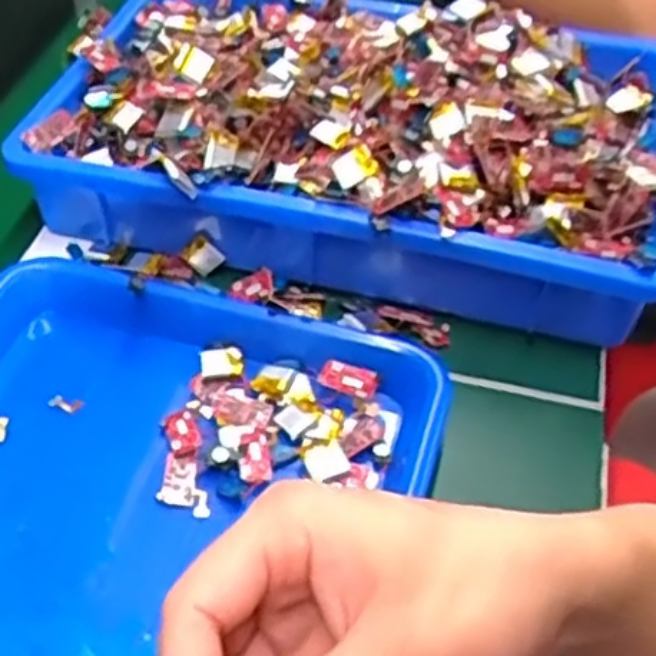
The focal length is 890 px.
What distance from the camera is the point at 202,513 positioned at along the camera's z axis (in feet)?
1.314

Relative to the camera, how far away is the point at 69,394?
445 millimetres

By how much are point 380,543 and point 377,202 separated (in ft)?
0.833

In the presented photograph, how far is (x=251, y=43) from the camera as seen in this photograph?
606 mm

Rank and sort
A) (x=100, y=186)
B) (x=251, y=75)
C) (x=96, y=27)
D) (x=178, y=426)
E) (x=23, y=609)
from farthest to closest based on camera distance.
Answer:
(x=96, y=27), (x=251, y=75), (x=100, y=186), (x=178, y=426), (x=23, y=609)

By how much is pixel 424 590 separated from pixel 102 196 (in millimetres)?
335

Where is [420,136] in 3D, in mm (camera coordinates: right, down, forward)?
(49, -104, 503)

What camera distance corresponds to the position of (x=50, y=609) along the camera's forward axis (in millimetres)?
364

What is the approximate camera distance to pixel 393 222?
46.1 centimetres

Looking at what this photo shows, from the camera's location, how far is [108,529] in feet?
1.291

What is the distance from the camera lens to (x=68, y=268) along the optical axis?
1.562ft

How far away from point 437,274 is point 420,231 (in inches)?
1.18

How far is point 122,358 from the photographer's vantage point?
0.461 metres

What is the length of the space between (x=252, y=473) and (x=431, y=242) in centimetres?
15.0

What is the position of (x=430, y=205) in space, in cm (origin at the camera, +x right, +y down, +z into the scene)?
(5.1, -6.1, 46.2)

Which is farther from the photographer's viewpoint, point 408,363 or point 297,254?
point 297,254

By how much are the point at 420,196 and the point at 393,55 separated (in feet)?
0.430

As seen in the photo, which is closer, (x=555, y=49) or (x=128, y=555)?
(x=128, y=555)

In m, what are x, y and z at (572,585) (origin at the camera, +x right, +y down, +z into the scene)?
(0.068, 0.073, 0.255)

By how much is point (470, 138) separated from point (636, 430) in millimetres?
979

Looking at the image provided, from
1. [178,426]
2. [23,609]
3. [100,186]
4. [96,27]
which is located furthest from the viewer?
[96,27]

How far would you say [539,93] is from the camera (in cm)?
51.7
